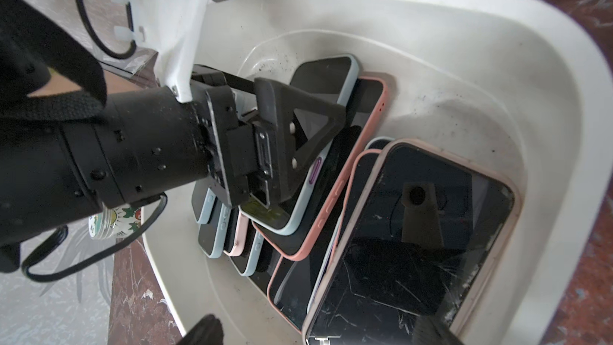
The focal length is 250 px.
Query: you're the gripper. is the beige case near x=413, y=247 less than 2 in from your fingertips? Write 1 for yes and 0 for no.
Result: 0
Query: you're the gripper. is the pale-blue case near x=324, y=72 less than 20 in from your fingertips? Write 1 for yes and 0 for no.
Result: 1
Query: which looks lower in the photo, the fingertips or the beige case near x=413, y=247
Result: the fingertips
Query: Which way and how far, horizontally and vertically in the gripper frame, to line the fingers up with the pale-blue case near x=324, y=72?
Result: right: 0.2 in, up: 2.7 in
